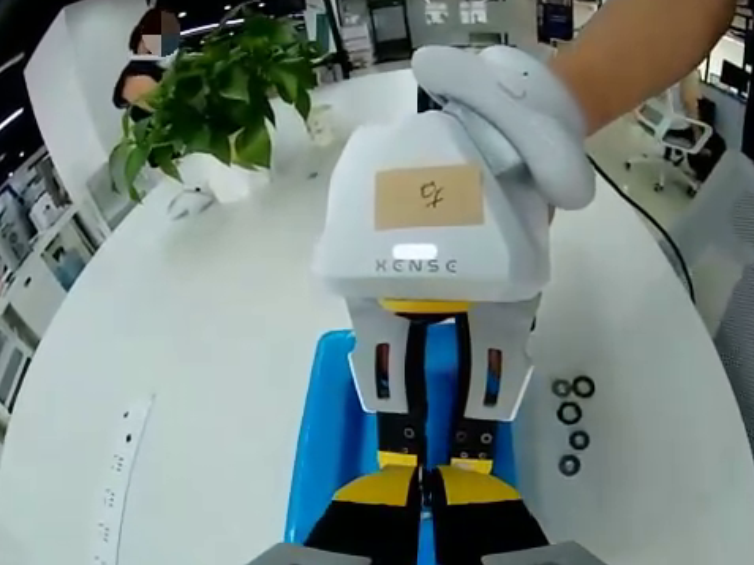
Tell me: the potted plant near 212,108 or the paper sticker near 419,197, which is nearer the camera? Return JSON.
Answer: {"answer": "paper sticker"}
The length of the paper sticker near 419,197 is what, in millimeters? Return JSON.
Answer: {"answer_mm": 25}
